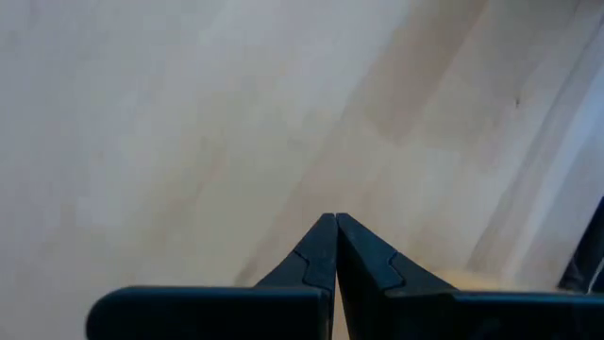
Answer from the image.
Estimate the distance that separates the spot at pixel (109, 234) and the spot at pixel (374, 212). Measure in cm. 15.7
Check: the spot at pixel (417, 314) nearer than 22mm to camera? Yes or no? No.
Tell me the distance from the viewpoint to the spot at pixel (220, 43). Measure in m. 0.174
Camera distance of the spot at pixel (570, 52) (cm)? 24.1
